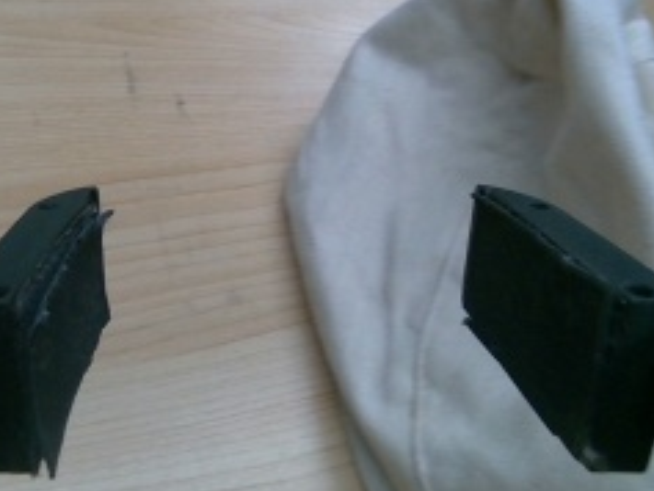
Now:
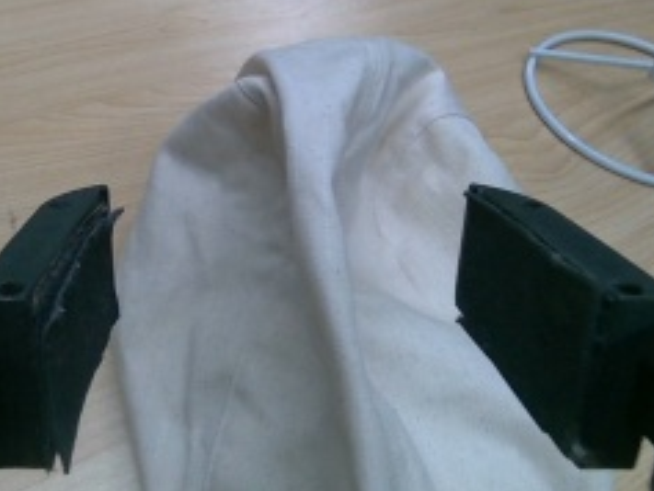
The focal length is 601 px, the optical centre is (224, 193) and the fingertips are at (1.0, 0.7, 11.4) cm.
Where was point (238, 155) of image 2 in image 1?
[454, 50]
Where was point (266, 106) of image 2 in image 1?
out of view
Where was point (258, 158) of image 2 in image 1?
[476, 54]
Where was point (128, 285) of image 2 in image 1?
[314, 169]
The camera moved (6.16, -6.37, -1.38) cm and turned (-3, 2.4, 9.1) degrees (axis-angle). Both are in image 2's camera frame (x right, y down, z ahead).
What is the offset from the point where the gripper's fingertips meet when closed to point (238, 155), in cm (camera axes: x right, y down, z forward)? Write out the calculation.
In image 1: (454, 50)
Lens distortion: small
Without the rotation = (454, 50) rotated by (3, -2.4, -9.1) degrees = (401, -14)
Parallax in y = -14 - 155 = -169 px
Pixels from centre = -14 - 193 = -207 px
Depth = (focal length × move down - pixels from centre × move ahead) / parallax = (601 × (-6.37) - (-207) × (-1.38)) / (-169) = (-3828.37 - 285.66) / (-169) = -4114.03 / (-169) = 24.3 cm
Right of the camera = (x - centre x) × depth / focal length = (238 - 224) × 24.3 / 601 = 0.6 cm
Down from the camera = (y - centre y) × depth / focal length = (155 - 193) × 24.3 / 601 = -1.5 cm
From the fingertips = (right, down, depth) - fingertips = (0.6, -1.5, 24.3) - (1.0, 0.7, 11.4) = (-0.4, -2.2, 12.9) cm
Between the fingers? no
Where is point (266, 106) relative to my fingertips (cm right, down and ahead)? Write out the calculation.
In image 1: out of view, so can't triangulate
Estimated depth ≈ 21.9 cm
Right of the camera = (x - centre x) × depth / focal length = (266 - 224) × 21.9 / 601 = 1.5 cm
Down from the camera = (y - centre y) × depth / focal length = (106 - 193) × 21.9 / 601 = -3.2 cm
From the fingertips = (right, down, depth) - fingertips = (1.5, -3.2, 21.9) - (1.0, 0.7, 11.4) = (0.5, -3.9, 10.5) cm
Between the fingers? no
